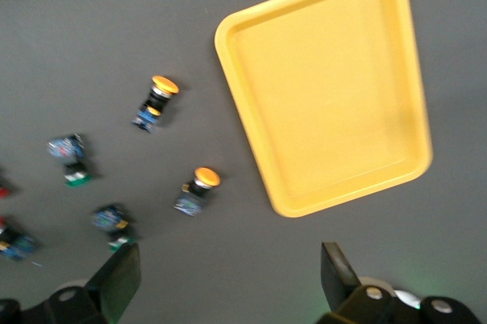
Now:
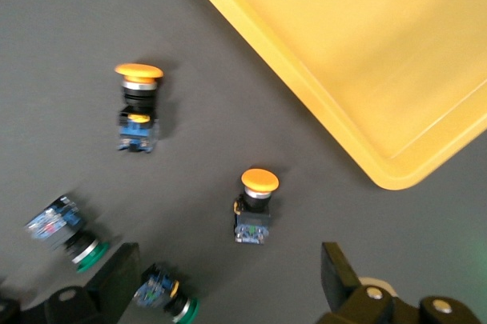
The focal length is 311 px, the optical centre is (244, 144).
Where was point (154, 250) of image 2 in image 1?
[120, 193]
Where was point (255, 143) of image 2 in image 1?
[214, 153]
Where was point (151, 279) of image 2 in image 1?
[109, 211]
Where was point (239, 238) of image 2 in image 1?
[179, 207]
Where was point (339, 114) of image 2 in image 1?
[270, 157]
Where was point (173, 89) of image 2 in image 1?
[179, 101]
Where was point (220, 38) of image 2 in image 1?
[220, 85]
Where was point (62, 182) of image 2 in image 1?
[81, 125]
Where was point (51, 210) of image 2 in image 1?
[69, 141]
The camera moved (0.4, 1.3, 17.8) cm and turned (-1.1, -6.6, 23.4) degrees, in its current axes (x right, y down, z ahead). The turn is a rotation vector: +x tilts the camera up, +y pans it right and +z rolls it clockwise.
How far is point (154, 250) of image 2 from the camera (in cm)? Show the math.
In image 1: (120, 193)
Lens distortion: small
Without the rotation = (120, 193) rotated by (1.1, 6.6, -23.4) degrees = (186, 222)
Shift in x = 186 - 154 = 32 px
Pixels from centre = 186 - 244 = -58 px
Depth = (focal length * move right - pixels from centre * move ahead) / shift = (311 * 0.4 - (-58) * 17.8) / 32 = (124.4 - (-1032.4)) / 32 = 1156.8 / 32 = 36.1 cm
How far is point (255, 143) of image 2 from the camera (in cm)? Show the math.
In image 1: (214, 153)
Lens distortion: small
Without the rotation = (214, 153) rotated by (1.1, 6.6, -23.4) degrees = (254, 151)
Shift in y = 151 - 143 = 8 px, too small to triangulate
Estimated depth ≈ 32.9 cm
